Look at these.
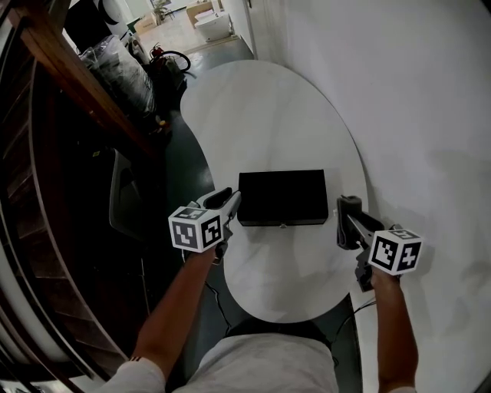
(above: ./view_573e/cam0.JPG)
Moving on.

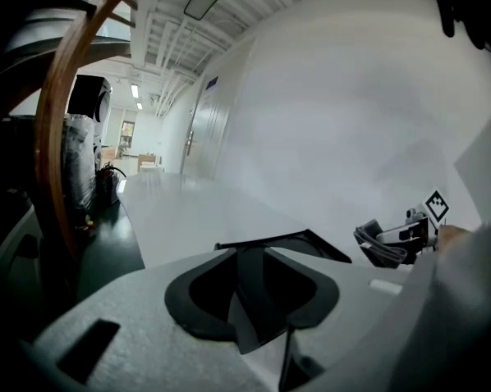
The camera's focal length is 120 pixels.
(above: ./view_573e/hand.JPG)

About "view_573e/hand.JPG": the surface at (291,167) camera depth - 53.3 cm.
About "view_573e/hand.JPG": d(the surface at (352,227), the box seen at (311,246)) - 25.3 cm.
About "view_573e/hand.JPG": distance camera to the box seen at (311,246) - 25.2 cm.
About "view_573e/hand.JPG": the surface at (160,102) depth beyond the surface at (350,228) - 301.5 cm.
